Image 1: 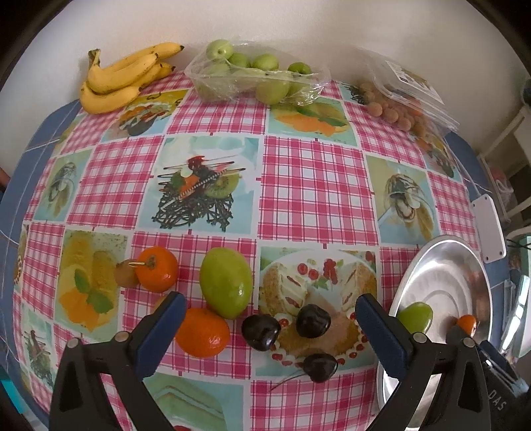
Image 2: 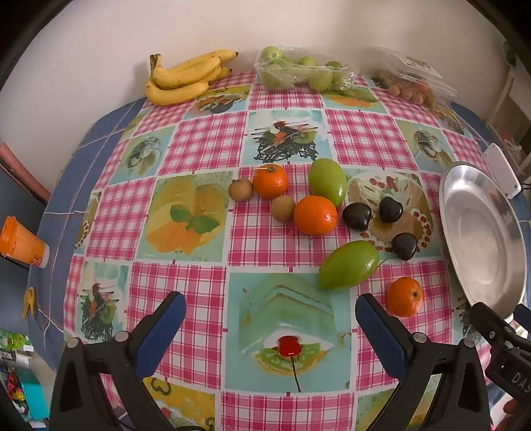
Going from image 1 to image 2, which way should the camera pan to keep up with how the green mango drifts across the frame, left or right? Right.
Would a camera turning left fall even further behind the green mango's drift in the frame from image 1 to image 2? Yes.
